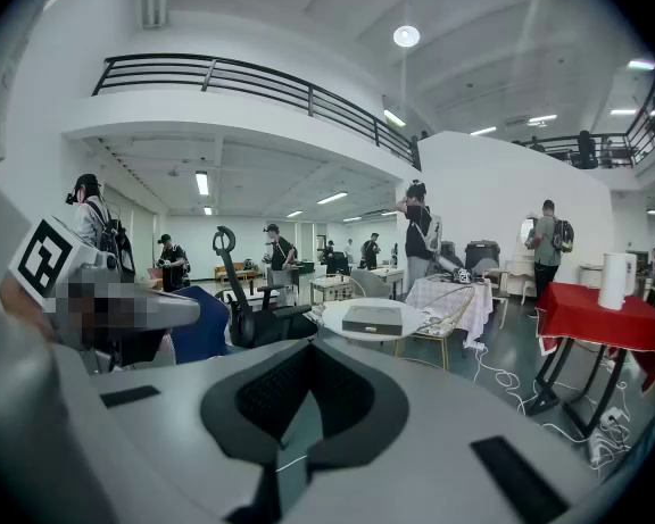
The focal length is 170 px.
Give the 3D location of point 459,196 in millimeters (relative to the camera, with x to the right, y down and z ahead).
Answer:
(2815, -1359, 3028)

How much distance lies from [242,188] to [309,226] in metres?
2.718

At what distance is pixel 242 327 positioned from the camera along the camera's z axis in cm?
97.7

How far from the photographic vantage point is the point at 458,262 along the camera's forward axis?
8.229 ft

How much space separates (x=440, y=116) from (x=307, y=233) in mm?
6756

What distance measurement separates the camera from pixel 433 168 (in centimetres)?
340.7

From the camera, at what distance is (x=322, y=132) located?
2031 millimetres

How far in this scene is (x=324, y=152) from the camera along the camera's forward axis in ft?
7.163

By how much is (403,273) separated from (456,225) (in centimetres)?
155.7

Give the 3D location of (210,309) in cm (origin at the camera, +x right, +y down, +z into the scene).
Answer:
(-65.7, 27.8, 83.6)

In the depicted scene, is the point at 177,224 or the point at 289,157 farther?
the point at 177,224

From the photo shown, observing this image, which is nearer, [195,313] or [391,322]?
[195,313]

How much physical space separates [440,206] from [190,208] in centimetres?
708.7

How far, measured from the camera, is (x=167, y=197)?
338.4cm

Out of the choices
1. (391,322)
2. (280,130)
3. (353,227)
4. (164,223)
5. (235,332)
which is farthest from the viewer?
(353,227)

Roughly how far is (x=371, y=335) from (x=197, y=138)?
9.876 feet

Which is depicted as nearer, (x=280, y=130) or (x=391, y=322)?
(x=391, y=322)

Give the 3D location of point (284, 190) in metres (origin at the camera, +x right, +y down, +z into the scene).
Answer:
(-1.107, -1.887, 4.210)

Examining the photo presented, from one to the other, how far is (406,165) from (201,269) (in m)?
6.692

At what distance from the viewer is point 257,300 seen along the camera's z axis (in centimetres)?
173.7

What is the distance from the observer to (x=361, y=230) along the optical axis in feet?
22.466

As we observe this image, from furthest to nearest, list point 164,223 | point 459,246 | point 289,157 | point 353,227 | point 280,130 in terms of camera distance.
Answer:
point 353,227 > point 164,223 > point 459,246 > point 289,157 > point 280,130

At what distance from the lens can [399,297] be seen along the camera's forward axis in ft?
11.521
